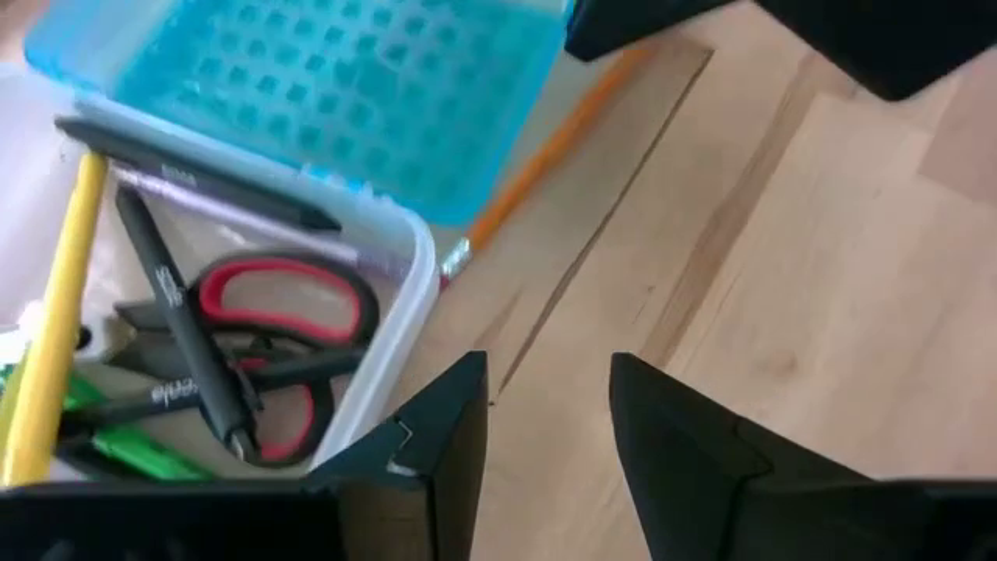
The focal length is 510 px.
Prompt: If you packed items into a bag while scanning the picture left to right, would the orange pencil near x=536, y=156 go in after the yellow pencil near x=55, y=312?
Response: yes

Prompt: To make space for a caption beside the yellow pencil near x=55, y=312, away from the orange pencil near x=536, y=156, should the image be padded on the left or right edge?
Response: left

